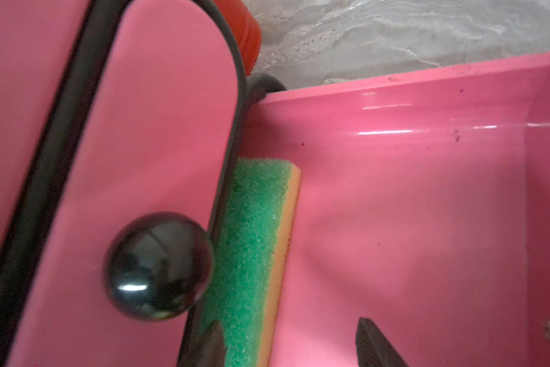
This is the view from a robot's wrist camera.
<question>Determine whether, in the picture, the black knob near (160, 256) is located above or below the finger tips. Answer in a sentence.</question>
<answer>The black knob near (160, 256) appears above the finger tips in the picture.</answer>
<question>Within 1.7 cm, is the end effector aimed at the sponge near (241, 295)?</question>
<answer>Nope</answer>
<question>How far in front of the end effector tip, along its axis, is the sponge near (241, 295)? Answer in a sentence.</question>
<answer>Depth-wise, along the approach, the sponge near (241, 295) lies in front of the fingers by 33 mm.</answer>
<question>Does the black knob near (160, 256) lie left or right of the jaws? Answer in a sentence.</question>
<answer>Compared with the jaws, the black knob near (160, 256) is off to the left.</answer>
